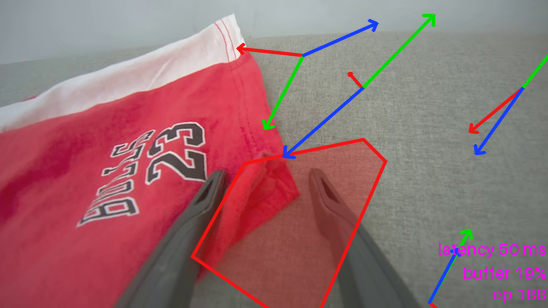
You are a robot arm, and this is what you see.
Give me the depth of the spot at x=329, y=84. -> 12.4 centimetres.
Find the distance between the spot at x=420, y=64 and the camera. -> 12.1 centimetres.
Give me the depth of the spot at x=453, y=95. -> 10.8 centimetres.
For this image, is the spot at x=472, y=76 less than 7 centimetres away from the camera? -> Nope.
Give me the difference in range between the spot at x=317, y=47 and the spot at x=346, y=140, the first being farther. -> 3.8 centimetres.
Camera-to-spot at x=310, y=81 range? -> 12.8 centimetres.
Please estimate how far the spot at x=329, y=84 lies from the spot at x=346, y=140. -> 4.2 centimetres.
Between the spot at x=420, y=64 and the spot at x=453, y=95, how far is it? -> 2.8 centimetres.
